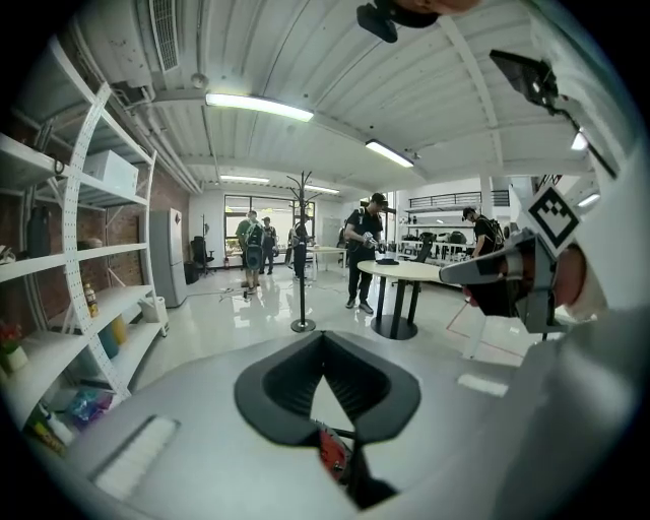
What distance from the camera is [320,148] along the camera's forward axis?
264.4 centimetres

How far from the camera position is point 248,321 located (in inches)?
68.34

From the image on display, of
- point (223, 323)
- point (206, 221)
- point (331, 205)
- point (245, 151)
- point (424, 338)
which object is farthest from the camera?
point (331, 205)

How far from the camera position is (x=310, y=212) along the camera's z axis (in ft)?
18.107

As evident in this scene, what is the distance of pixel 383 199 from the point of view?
1.668m

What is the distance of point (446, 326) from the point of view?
1539mm

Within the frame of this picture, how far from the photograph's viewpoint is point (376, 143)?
6.093 feet

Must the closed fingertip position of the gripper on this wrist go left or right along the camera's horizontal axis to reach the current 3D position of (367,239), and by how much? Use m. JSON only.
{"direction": "right", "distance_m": 0.491}

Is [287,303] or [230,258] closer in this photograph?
[287,303]

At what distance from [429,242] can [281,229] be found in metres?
4.465

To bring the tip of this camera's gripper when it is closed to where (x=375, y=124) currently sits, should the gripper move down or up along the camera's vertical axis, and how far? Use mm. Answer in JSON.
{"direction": "up", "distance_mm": 2170}

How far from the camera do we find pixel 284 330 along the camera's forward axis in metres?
1.610

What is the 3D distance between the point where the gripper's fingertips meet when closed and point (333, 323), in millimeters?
1818

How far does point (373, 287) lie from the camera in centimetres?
311.6

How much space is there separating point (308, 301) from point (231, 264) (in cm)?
360.2

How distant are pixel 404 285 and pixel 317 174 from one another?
3.625m

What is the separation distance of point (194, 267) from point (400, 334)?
4.258 metres

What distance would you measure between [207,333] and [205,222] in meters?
4.014

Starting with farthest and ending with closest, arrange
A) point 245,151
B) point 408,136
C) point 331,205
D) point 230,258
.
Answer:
point 331,205 → point 230,258 → point 245,151 → point 408,136

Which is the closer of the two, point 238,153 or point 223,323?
point 223,323

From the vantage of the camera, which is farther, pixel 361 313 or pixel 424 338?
pixel 361 313

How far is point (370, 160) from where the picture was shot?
118.43 inches

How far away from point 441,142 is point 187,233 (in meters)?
6.271

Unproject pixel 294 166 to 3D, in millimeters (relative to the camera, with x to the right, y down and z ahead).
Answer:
(-726, -2361, 3365)

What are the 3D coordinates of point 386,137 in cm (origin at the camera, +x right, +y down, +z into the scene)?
(107.9, -215.8, 211.5)

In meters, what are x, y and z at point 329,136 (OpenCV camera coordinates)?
(0.101, -2.195, 2.238)

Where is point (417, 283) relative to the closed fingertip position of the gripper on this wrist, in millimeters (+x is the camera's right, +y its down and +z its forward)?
(1056, 189, 1464)
